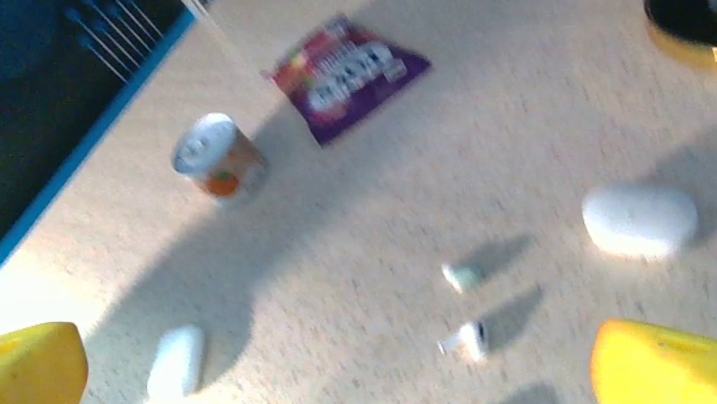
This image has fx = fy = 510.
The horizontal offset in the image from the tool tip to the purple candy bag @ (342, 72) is 0.4 in to the right.
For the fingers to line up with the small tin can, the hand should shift 4.3 in to the left.
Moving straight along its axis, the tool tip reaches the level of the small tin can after 14.4 in.
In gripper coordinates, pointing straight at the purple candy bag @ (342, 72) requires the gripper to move down.
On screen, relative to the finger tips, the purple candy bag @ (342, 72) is higher.
